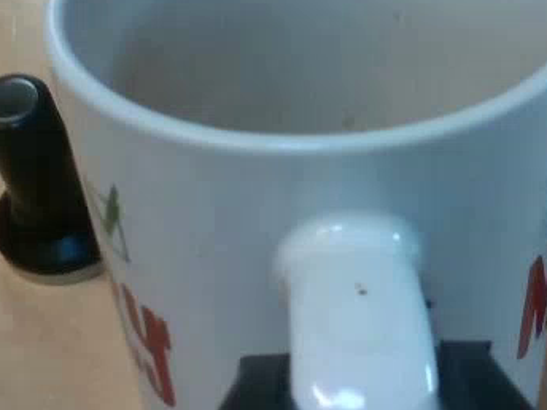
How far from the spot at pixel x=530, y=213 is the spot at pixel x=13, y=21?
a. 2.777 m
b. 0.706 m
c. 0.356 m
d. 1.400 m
c
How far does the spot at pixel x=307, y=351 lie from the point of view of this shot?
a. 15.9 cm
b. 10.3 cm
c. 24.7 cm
b
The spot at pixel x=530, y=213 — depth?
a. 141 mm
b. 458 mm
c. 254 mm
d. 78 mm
a
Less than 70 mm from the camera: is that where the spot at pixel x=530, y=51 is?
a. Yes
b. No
b
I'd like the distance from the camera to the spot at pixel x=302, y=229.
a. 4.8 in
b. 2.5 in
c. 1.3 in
a
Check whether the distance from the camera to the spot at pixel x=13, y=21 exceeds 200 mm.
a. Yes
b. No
a
